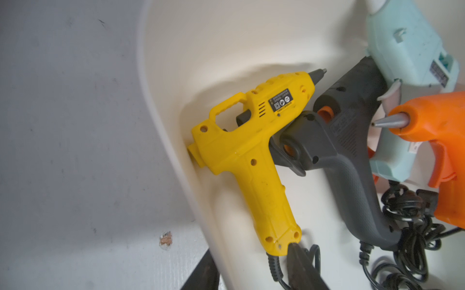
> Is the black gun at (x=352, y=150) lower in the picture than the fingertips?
No.
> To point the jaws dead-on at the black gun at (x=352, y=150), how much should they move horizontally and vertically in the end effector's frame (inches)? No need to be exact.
4 in to the right; 1 in up.
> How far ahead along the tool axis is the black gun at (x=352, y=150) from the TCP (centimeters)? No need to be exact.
6 cm.
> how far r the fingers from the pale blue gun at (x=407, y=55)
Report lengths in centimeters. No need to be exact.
17 cm.
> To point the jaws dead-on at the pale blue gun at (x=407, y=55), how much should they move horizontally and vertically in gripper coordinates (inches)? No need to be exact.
5 in to the right; 4 in up.
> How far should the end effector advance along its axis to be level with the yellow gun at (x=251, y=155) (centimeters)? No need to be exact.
3 cm.
